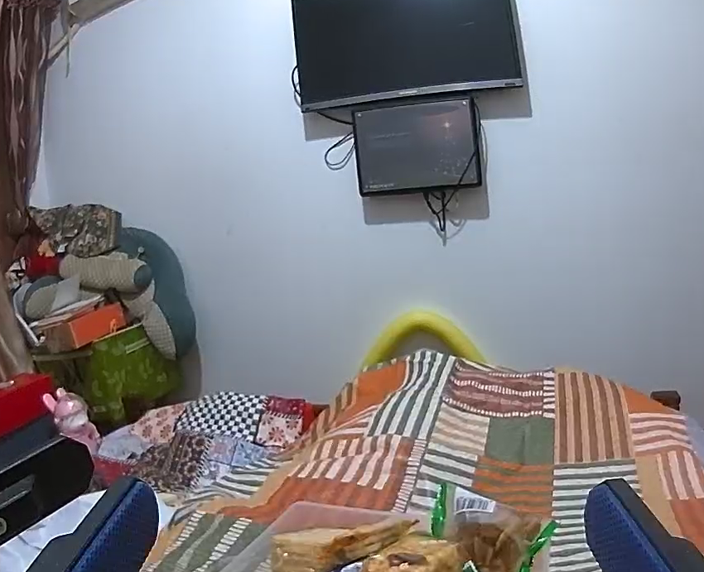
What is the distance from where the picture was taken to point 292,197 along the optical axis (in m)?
1.776

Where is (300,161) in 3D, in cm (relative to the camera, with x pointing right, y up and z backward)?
(-18.0, 43.7, -174.5)

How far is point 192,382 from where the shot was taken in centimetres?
202.3

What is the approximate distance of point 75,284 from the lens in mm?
1717

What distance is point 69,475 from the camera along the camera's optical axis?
126 mm

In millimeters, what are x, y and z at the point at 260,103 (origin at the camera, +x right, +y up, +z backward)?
(-329, 663, -1748)

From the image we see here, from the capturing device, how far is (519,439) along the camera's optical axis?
0.735 metres

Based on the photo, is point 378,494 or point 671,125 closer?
point 378,494

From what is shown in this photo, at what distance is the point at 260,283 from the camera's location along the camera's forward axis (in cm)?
186.4

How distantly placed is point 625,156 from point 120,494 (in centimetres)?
168.9

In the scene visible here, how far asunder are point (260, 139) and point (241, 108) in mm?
146

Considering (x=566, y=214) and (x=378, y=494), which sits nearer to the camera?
(x=378, y=494)

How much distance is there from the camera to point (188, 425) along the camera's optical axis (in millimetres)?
1221

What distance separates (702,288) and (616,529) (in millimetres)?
1734

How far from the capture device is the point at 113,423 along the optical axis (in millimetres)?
1581

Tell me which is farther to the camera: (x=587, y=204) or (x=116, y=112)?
(x=116, y=112)

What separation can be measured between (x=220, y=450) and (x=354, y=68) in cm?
121.2

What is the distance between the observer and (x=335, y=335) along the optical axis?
1.819 m

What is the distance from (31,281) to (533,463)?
6.487ft

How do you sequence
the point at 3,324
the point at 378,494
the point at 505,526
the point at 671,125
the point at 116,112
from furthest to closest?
the point at 116,112 > the point at 3,324 > the point at 671,125 > the point at 378,494 > the point at 505,526

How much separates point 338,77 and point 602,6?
36.02 inches

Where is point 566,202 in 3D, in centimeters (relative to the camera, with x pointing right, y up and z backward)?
(67.6, 27.8, -151.6)

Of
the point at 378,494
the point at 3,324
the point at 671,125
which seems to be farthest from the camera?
the point at 3,324
